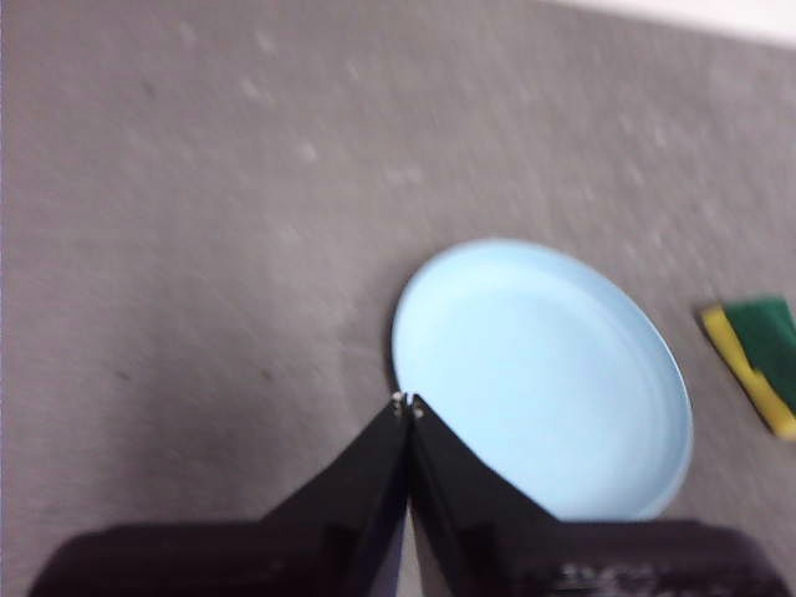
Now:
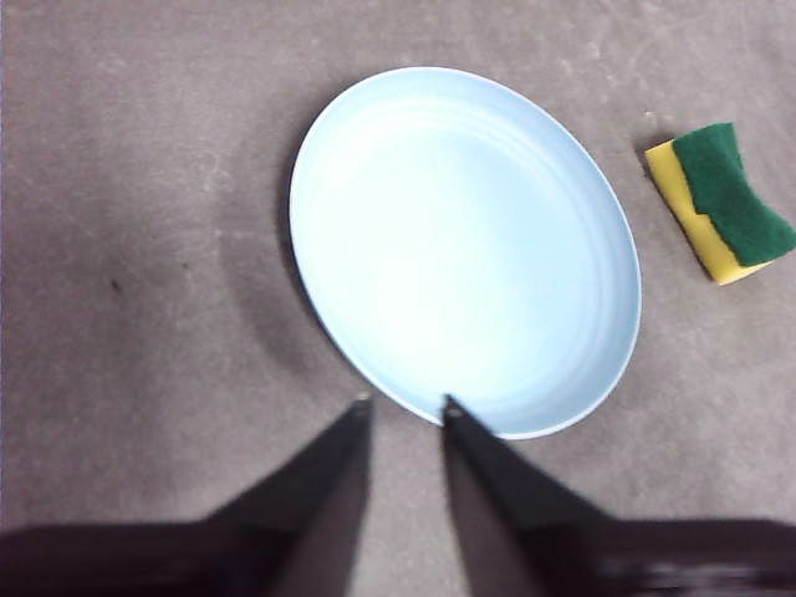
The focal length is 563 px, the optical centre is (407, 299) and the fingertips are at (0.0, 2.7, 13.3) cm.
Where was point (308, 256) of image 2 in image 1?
[403, 371]
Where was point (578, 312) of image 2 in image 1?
[632, 441]
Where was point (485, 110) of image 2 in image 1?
[554, 275]
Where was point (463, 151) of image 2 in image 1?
[535, 305]
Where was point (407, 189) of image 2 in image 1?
[486, 330]
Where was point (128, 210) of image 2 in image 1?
[282, 325]
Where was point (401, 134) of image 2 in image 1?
[483, 289]
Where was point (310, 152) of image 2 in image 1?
[410, 297]
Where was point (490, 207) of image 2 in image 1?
[557, 349]
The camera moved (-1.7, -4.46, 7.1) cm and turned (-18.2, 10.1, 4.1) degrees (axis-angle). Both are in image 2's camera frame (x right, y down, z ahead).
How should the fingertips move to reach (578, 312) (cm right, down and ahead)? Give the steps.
Match in image 1: (632, 441)
Lens distortion: small
Corrected for the turn = (632, 441) rotated by (18.2, -10.1, -4.1) degrees = (522, 245)
Shift in y = 245 - 312 = -67 px
Pixels from centre = 245 - 299 = -54 px
Depth = (focal length * move down - pixels from centre * move ahead) / shift = (563 * (-4.46) - (-54) * 7.1) / (-67) = (-2510.98 - (-383.4)) / (-67) = -2127.58 / (-67) = 31.8 cm
Right of the camera = (x - centre x) * depth / focal length = (578 - 407) * 31.8 / 563 = 9.7 cm
Down from the camera = (y - centre y) * depth / focal length = (312 - 299) * 31.8 / 563 = 0.7 cm
From the fingertips = (right, down, depth) - fingertips = (9.7, 0.7, 31.8) - (0.0, 2.7, 13.3) = (9.7, -2.0, 18.5) cm
Would closing now pinch that exact spot? no
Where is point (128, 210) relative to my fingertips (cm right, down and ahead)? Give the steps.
Match in image 1: (282, 325)
Lens distortion: small
Corrected for the turn = (282, 325) rotated by (18.2, -10.1, -4.1) degrees = (161, 152)
Shift in y = 152 - 210 = -58 px
Pixels from centre = 152 - 299 = -147 px
Depth = (focal length * move down - pixels from centre * move ahead) / shift = (563 * (-4.46) - (-147) * 7.1) / (-58) = (-2510.98 - (-1043.7)) / (-58) = -1467.28 / (-58) = 25.3 cm
Right of the camera = (x - centre x) * depth / focal length = (128 - 407) * 25.3 / 563 = -12.5 cm
Down from the camera = (y - centre y) * depth / focal length = (210 - 299) * 25.3 / 563 = -4.0 cm
From the fingertips = (right, down, depth) - fingertips = (-12.5, -4.0, 25.3) - (0.0, 2.7, 13.3) = (-12.5, -6.7, 12.0) cm
Would closing now pinch that exact spot? no
